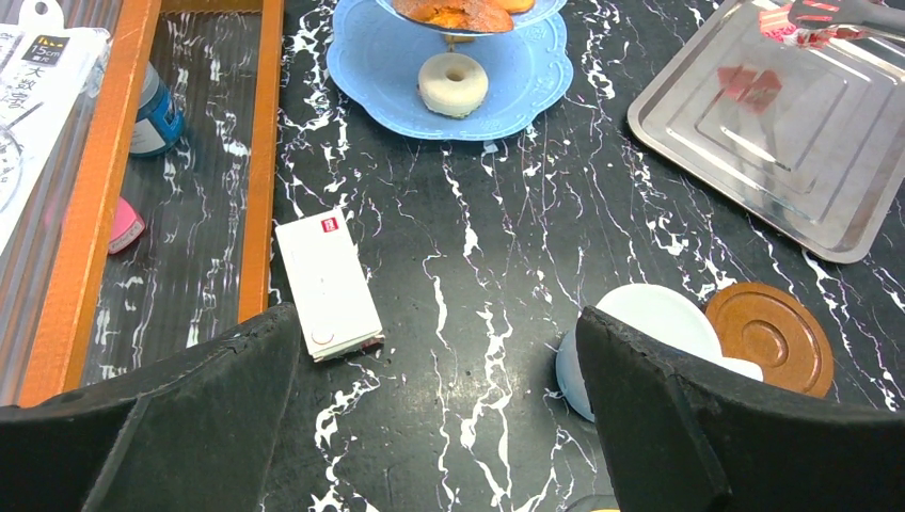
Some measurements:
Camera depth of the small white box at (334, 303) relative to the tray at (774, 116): closer.
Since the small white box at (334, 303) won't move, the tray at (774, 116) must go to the left in the image to meet it.
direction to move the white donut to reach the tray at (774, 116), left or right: right
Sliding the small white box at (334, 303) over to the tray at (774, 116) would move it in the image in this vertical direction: up.
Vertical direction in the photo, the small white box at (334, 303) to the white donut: up.
